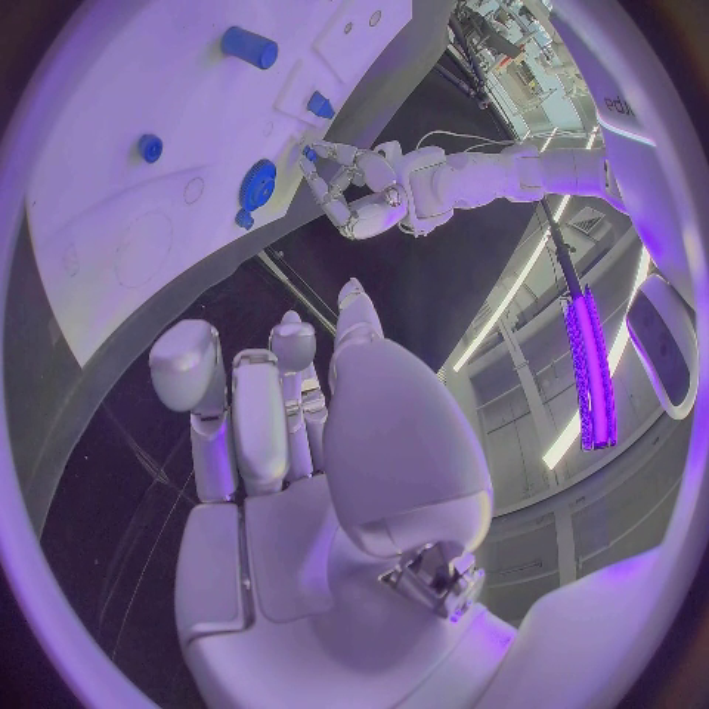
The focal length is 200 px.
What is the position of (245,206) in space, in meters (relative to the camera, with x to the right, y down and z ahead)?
(-0.130, -0.152, 0.209)

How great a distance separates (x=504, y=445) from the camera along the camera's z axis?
2.135 metres

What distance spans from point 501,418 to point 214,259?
3263 mm

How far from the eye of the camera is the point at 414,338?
4.318 ft

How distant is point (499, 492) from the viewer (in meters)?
1.897

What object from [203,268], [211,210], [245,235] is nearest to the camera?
[211,210]

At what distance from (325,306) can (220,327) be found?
0.568m

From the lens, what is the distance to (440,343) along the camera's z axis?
1.336 m

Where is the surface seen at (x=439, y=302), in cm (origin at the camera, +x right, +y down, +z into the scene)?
(60.7, -27.5, 121.8)

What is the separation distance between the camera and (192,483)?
19.78 inches

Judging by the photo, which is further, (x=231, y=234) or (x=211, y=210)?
(x=231, y=234)

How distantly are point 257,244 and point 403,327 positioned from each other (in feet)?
3.527

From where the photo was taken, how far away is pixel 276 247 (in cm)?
93.7

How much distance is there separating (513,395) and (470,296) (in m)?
2.002

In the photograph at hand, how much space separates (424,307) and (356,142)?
3.171 feet

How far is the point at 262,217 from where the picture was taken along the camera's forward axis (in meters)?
0.301

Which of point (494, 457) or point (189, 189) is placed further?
point (494, 457)

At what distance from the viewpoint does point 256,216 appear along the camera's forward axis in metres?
0.279

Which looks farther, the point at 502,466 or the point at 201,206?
the point at 502,466

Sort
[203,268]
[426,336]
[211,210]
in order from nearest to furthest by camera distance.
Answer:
[211,210], [203,268], [426,336]

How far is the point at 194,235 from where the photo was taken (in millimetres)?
169

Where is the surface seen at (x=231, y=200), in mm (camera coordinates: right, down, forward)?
(-143, -152, 192)

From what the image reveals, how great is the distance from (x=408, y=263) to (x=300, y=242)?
2.077 feet
